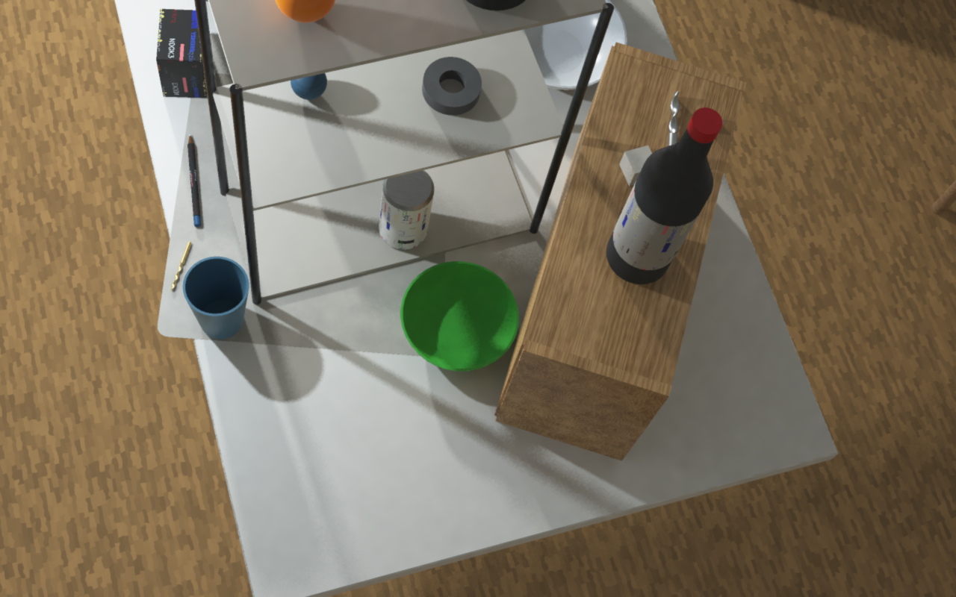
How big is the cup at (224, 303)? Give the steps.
Physical size ~ 10.3 cm
Opposite edges: (202, 259), (238, 330)
Apparent size = sqrt((238 - 202)**2 + (330 - 259)**2) = 80 px
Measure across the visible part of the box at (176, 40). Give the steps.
Physical size ~ 12.0 cm
Opposite edges: (172, 9), (184, 97)
Apparent size = sqrt((184 - 172)**2 + (97 - 9)**2) = 89 px
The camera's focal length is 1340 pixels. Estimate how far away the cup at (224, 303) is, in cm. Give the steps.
Depth = focal length * physical size / apparent size = 1340 * 10.3 / 80 = 172.5 cm
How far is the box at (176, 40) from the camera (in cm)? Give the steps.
Depth = focal length * physical size / apparent size = 1340 * 12.0 / 89 = 180.7 cm
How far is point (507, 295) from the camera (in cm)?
175.2
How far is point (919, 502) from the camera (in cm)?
254.6
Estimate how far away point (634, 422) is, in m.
1.591
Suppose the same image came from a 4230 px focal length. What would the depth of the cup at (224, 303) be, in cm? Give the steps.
Depth = focal length * physical size / apparent size = 4230 * 10.3 / 80 = 544.6 cm
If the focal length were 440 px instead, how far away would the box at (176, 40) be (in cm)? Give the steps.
Depth = focal length * physical size / apparent size = 440 * 12.0 / 89 = 59.3 cm
